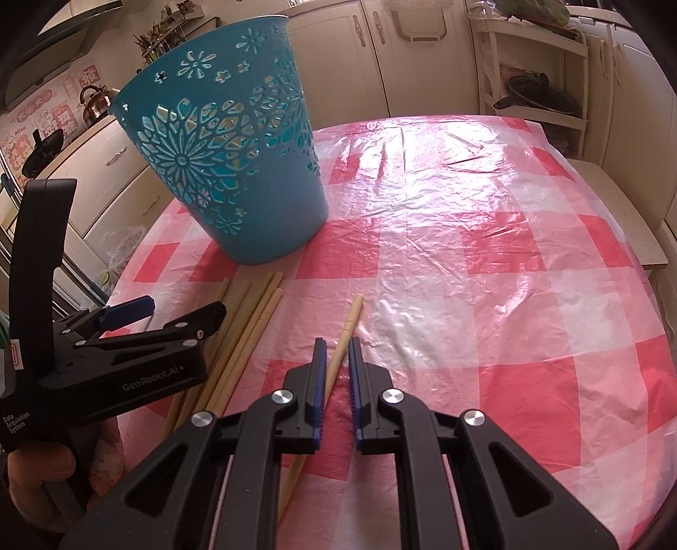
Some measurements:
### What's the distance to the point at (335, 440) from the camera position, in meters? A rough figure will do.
0.10 m.

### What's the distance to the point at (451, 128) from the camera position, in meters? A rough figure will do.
0.25 m.

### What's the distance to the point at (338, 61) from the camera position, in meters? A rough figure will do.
0.72 m.

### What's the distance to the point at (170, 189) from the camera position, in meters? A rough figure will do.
0.14 m.

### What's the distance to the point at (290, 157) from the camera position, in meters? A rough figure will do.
0.14 m.

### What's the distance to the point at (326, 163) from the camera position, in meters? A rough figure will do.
0.26 m.

